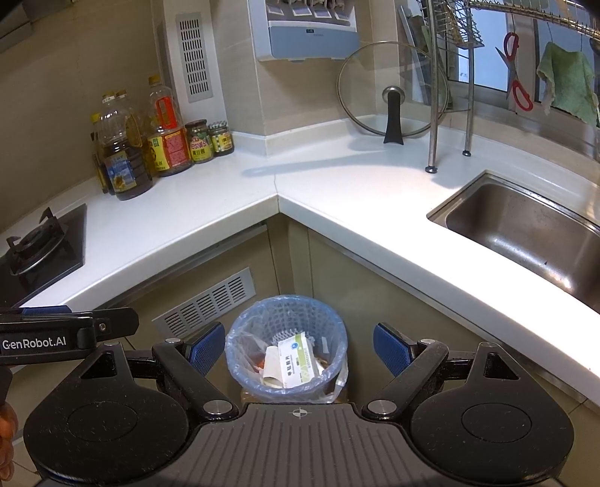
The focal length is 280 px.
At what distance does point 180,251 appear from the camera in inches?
16.88

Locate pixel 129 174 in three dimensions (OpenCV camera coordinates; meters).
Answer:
(-0.418, -0.210, 0.580)

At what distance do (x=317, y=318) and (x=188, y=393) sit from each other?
0.566 metres

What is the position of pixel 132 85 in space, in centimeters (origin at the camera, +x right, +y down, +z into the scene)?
(-52.3, -54.7, 63.8)

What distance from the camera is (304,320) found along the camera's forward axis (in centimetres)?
64.0

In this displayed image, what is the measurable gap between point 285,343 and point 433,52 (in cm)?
71.4

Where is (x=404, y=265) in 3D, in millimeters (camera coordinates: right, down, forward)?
(134, 7, 339)

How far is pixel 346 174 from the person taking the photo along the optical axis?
56.4cm

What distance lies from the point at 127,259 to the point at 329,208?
1.116 ft

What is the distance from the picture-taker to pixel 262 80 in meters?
0.588

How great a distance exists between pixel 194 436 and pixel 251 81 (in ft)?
2.451

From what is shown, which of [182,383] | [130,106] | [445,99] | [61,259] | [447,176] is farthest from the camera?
[445,99]

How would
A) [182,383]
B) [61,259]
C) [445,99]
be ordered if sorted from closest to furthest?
[182,383] → [61,259] → [445,99]

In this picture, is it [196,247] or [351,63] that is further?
[351,63]

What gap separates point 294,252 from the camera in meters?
0.608

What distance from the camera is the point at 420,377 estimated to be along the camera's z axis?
0.227 ft

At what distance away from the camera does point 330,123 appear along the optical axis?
0.772 meters

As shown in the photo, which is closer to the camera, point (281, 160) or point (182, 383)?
point (182, 383)

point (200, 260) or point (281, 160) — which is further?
point (281, 160)

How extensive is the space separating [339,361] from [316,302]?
15.7 centimetres

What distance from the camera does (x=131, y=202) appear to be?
1.962 ft

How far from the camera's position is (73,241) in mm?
467

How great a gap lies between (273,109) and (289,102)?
0.052 meters
